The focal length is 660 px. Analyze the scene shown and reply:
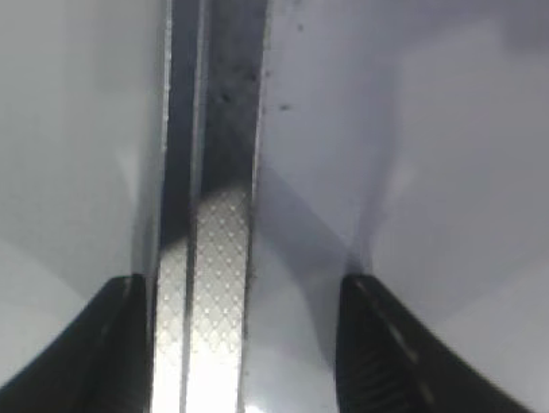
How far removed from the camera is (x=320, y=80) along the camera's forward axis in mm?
109

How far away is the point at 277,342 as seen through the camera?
126 mm

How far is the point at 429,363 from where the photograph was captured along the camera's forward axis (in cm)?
9.0

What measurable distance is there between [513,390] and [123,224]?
83 millimetres

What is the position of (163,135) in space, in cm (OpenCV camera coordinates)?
(-1.9, -1.2, 11.0)

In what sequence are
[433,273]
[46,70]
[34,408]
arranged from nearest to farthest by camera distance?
[34,408], [46,70], [433,273]

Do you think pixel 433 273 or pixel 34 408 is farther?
pixel 433 273

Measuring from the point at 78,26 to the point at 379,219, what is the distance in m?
0.061

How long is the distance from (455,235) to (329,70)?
39 mm

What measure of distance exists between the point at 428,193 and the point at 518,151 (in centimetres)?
1.7

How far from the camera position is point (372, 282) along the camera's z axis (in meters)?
0.115

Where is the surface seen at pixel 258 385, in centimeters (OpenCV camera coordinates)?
(-0.3, 3.3, 12.9)

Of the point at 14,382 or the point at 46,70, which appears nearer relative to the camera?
the point at 14,382

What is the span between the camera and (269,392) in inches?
5.10

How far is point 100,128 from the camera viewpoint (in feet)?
0.360

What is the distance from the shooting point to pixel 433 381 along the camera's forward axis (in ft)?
0.282

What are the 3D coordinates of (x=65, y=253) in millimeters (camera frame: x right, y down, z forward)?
(-37, 8, 116)

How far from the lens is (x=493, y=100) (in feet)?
0.380

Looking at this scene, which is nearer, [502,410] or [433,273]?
[502,410]

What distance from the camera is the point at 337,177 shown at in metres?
0.116

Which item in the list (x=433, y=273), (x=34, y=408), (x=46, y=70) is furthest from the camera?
(x=433, y=273)

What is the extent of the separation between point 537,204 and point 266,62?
2.22 inches

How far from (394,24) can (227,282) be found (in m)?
0.053
